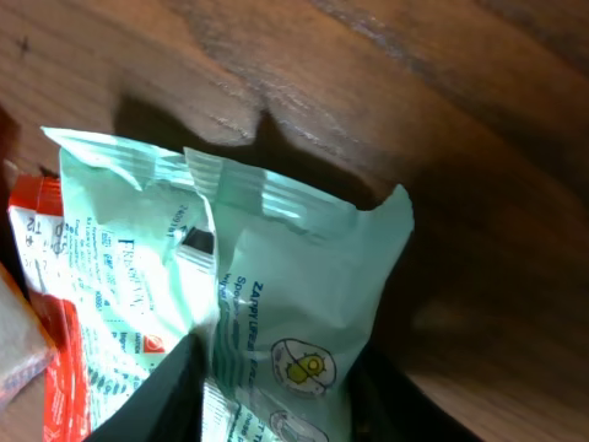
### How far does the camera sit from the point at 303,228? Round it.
That's 8 centimeters.

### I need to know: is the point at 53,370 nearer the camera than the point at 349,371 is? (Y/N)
N.

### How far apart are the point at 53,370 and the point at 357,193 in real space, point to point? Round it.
Roughly 11 centimeters in a straight line.

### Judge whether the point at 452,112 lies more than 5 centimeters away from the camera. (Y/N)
Y.

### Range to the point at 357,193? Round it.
About 9 centimeters.

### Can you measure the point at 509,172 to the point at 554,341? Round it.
They're about 4 centimeters apart.

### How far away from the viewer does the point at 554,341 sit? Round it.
The camera is 8 centimeters from the point at 554,341.

